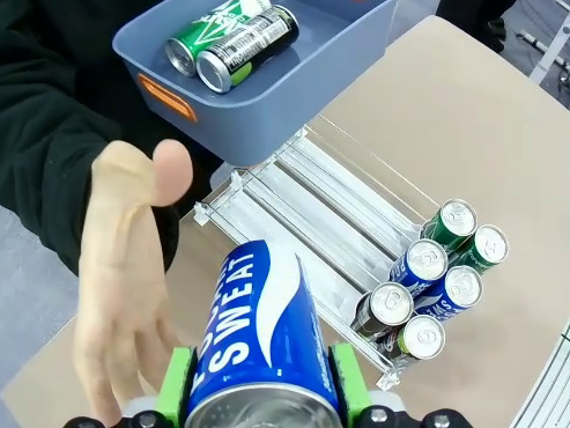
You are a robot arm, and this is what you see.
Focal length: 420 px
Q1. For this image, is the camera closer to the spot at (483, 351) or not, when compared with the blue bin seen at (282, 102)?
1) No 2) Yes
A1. 1) No

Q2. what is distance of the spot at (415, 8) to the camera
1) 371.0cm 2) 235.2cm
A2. 2) 235.2cm

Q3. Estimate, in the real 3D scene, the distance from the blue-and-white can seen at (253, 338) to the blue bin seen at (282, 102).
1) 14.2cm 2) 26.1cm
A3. 2) 26.1cm

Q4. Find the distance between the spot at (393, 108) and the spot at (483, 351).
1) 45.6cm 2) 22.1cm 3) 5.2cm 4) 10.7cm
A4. 1) 45.6cm

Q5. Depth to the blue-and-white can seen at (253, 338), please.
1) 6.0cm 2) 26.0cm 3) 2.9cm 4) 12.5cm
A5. 4) 12.5cm

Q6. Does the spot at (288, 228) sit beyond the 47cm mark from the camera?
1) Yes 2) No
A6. 1) Yes

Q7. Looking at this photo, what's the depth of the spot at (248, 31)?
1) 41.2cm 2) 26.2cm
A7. 1) 41.2cm

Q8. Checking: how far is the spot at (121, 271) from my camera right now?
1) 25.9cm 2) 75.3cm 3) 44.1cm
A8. 1) 25.9cm

